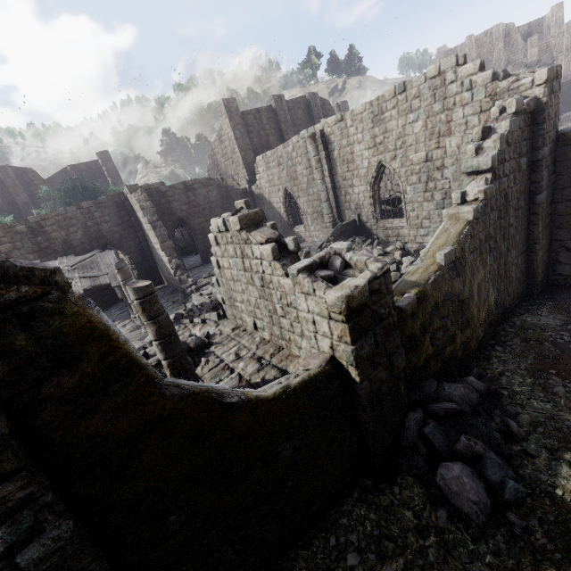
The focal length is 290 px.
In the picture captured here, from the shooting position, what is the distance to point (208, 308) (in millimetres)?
12352

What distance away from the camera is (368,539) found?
5.20m

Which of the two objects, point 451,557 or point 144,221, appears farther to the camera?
point 144,221

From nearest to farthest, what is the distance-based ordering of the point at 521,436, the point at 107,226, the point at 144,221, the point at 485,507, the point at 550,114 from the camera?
the point at 485,507 → the point at 521,436 → the point at 550,114 → the point at 144,221 → the point at 107,226

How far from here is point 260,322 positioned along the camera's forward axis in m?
8.98

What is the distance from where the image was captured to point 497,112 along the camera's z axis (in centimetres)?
892

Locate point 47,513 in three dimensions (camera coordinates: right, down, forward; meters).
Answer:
(-2.43, 2.33, 2.92)

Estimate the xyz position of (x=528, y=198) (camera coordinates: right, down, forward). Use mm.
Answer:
(8363, -2992, 9820)

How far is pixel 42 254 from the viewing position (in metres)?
17.9

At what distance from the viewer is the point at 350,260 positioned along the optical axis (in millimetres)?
5852

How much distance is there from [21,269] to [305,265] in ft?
13.4

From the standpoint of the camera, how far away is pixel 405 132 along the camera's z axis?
41.2 feet

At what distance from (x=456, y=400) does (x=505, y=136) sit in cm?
756

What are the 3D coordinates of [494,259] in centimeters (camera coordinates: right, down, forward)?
(663, -83, 905)

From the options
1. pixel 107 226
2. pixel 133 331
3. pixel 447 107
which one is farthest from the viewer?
pixel 107 226

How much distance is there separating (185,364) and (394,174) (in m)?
12.7

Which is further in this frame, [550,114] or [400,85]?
[400,85]

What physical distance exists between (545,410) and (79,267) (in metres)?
19.9

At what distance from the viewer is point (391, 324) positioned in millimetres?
5641

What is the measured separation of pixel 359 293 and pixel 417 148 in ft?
35.1

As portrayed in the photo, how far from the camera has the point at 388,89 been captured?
12.4 metres

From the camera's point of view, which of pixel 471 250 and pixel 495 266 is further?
pixel 495 266

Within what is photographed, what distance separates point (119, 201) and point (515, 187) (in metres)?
21.9
